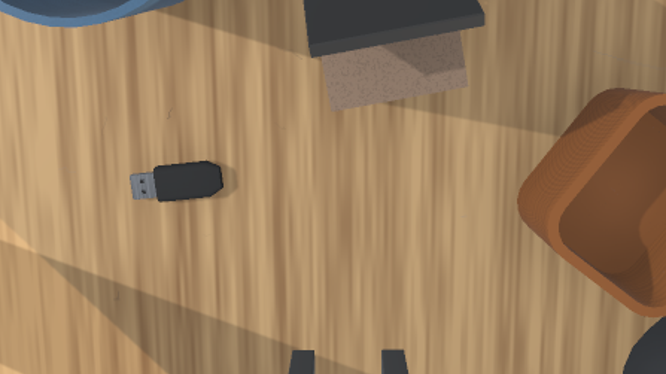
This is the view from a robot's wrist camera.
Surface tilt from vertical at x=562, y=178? 0°
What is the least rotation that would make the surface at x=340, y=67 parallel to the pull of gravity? 90°
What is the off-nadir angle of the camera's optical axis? 12°
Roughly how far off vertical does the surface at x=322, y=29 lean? 36°
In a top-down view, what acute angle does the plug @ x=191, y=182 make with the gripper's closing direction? 6°
